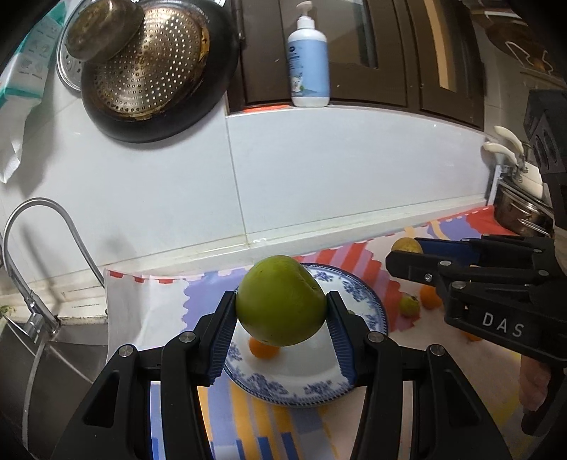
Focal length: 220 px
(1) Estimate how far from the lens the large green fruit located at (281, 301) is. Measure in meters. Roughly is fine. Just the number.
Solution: 0.10
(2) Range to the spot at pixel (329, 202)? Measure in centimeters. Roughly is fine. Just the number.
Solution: 35
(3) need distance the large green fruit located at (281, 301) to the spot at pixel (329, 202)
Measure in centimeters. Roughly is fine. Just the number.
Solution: 28
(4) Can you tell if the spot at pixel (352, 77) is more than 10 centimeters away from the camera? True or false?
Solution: True.
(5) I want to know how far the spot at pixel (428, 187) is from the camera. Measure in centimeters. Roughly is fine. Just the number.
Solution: 38
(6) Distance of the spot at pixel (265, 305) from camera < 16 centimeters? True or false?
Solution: True.
